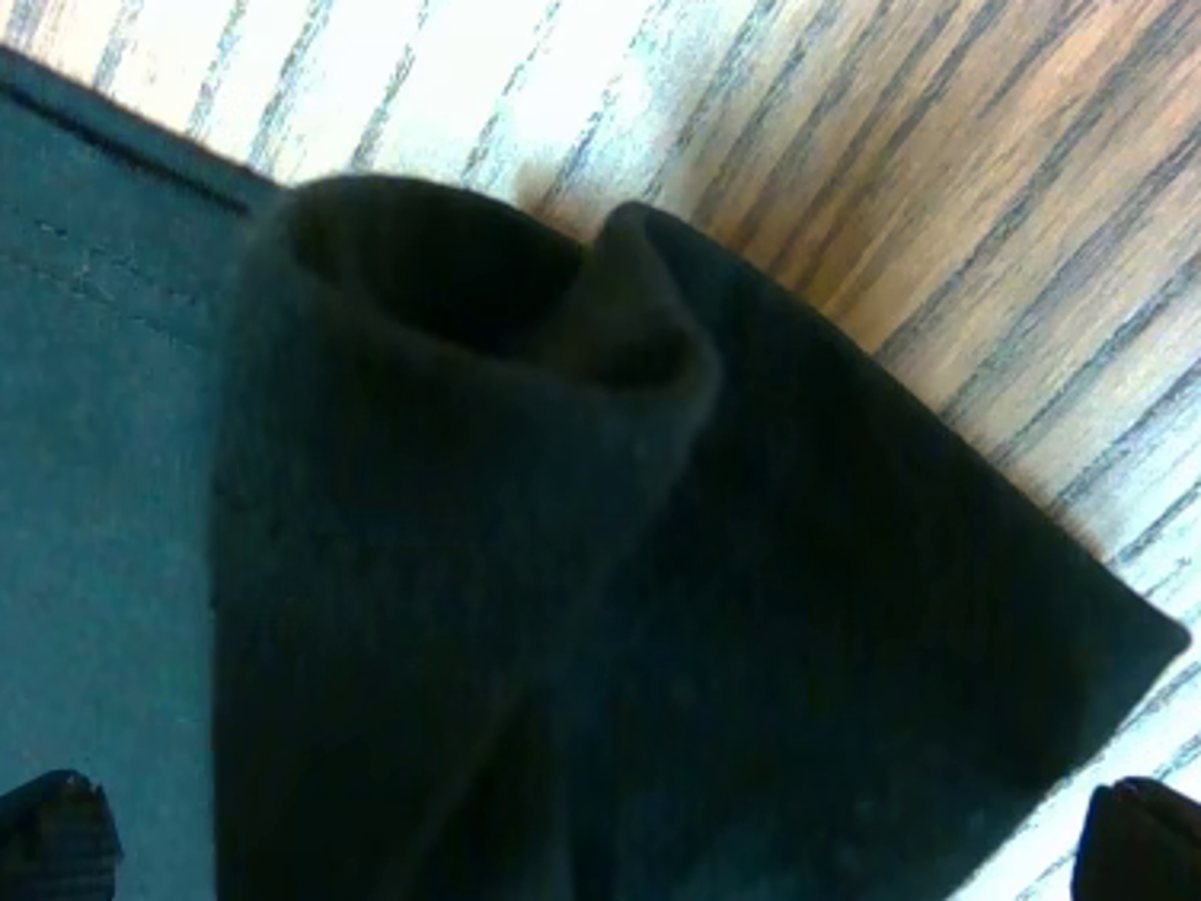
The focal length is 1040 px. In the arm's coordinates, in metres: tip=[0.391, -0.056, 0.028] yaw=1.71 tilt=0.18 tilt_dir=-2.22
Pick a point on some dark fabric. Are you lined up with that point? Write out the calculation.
Dark fabric: pixel (75, 423)
Going straight down, the gripper lands at: (627, 670)
Gap right in the image ≈ -0.070 m
Gap up in the image ≈ 0.026 m
Image right, in the arm's axes = (cos(yaw), sin(yaw)) = (cos(1.71), sin(1.71)) = (-0.139, 0.990)
Image up, in the arm's axes = (-sin(yaw), cos(yaw)) = (-0.990, -0.139)
Move = gap right · image right + gap up · image up = -0.070 · (-0.139, 0.990) + 0.026 · (-0.990, -0.139) = (-0.016, -0.073) m
Goal = tip + move = (0.391, -0.056) + (-0.016, -0.073) = (0.375, -0.129) m
Length of the move = √((-0.016)² + (-0.073)²) = 0.075 m
Lined up (within 0.02 m)? 0.075 ≥ 0.02, so no
